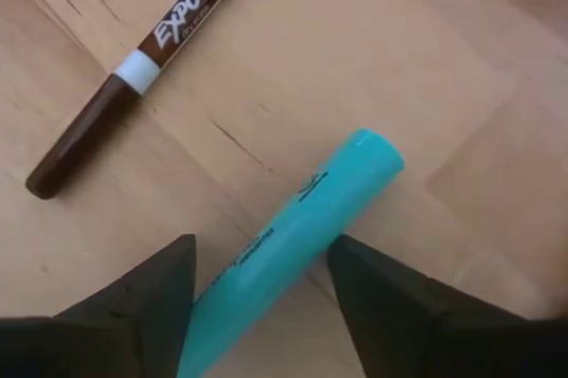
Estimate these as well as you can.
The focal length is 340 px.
Query: Were the dark brown marker near (121, 89) exchanged with an item placed at the very middle of the picture, in which direction, right or left, would the item be carried?
Result: Left.
Query: After rotating the image 180 degrees, would the dark brown marker near (121, 89) be shown higher than the teal marker near (290, 252)?
Result: No.
Query: If the photo were a map with north at the top, would the dark brown marker near (121, 89) be south of the teal marker near (290, 252)?
Result: No.
Query: Would a gripper starting at the right edge of the image have less or more risk of hitting the dark brown marker near (121, 89) than one at the left edge?
Result: Less.
